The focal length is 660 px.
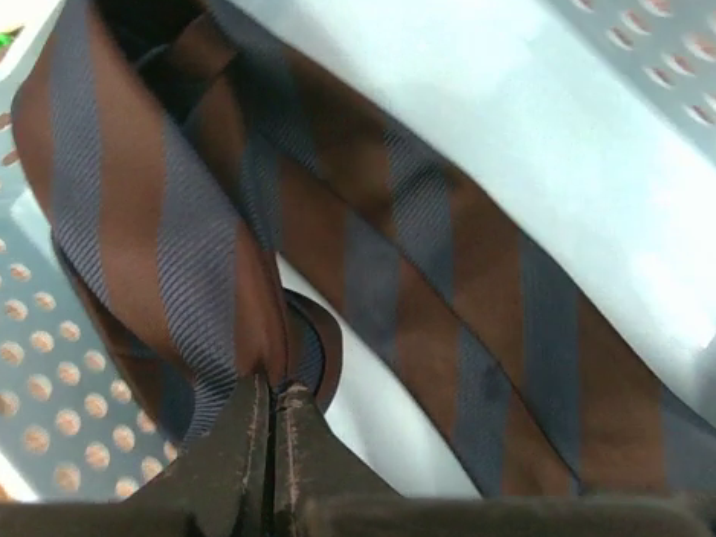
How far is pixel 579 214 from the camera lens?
0.22 m

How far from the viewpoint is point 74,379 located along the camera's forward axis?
211 mm

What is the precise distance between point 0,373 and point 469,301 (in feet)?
0.48

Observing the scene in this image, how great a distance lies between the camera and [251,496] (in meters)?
0.08

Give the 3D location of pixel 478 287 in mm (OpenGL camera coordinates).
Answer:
(37, -6, -214)

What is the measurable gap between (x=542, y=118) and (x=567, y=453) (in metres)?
0.10

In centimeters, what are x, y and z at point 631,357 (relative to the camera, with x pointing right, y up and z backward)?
(8.2, -2.8, -20.9)

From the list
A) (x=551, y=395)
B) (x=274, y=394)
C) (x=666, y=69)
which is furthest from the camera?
(x=551, y=395)

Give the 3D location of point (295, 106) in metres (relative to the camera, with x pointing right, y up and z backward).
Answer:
(-0.020, 0.052, -0.213)

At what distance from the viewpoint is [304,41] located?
8.87 inches

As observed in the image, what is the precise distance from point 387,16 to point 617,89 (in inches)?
2.94

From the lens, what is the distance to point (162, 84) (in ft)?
0.58

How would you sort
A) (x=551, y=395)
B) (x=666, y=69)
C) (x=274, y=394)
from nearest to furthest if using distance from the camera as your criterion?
(x=274, y=394) < (x=666, y=69) < (x=551, y=395)

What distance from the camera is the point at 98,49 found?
0.480 feet

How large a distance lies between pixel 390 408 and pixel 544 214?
0.272ft

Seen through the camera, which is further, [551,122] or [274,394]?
[551,122]

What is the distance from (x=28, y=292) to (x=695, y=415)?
0.712 ft

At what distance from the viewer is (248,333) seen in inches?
5.31

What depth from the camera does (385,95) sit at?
0.731ft

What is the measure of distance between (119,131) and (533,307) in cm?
13.5

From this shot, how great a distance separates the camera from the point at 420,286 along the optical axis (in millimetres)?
217

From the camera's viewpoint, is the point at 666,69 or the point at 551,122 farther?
the point at 551,122
